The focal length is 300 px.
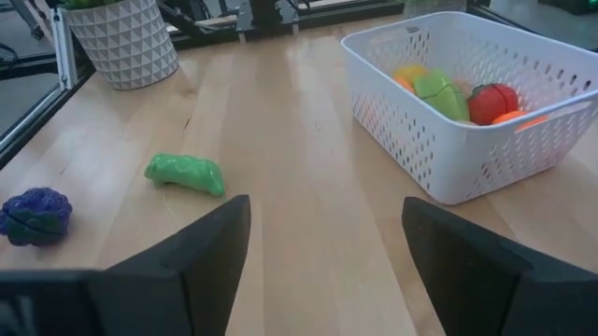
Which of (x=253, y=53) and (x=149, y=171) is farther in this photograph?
(x=253, y=53)

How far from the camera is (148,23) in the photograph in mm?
464

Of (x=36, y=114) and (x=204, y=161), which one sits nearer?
(x=204, y=161)

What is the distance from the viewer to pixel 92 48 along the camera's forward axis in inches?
17.81

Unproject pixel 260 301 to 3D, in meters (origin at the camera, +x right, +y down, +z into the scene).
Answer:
(-0.026, 0.095, 0.211)

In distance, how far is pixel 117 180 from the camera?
0.328 meters

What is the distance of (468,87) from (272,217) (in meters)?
0.265

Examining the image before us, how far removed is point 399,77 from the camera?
1.068 ft

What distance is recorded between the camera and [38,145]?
15.95 inches

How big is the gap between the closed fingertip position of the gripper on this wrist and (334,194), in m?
0.168

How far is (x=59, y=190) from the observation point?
1.074 feet

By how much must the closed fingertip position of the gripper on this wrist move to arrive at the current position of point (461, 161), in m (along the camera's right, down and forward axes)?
(0.101, -0.021, 0.097)

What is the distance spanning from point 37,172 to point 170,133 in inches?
6.28

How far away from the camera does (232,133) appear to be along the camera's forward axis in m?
0.367

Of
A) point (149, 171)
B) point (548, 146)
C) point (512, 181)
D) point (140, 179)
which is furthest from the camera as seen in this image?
point (140, 179)

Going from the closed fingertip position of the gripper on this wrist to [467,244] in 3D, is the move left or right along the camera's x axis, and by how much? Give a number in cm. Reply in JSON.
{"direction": "right", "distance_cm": 3.1}

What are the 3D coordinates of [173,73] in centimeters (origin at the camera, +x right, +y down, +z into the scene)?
(-21.8, -16.3, 52.9)

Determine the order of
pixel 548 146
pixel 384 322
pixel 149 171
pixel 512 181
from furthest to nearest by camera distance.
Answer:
1. pixel 149 171
2. pixel 512 181
3. pixel 548 146
4. pixel 384 322

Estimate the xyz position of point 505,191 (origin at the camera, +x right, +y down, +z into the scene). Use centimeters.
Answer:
(17.5, 2.2, 25.2)

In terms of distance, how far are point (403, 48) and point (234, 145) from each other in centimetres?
22.2

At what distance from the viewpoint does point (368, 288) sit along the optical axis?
208 millimetres

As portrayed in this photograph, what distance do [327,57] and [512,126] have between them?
354 mm

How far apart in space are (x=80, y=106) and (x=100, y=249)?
0.325 metres

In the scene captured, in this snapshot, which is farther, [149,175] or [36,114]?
[36,114]

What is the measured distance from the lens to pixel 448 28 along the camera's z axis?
33.8 cm

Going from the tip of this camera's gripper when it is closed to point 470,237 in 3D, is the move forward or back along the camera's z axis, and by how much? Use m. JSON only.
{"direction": "back", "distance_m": 0.034}

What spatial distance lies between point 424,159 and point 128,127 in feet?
1.228
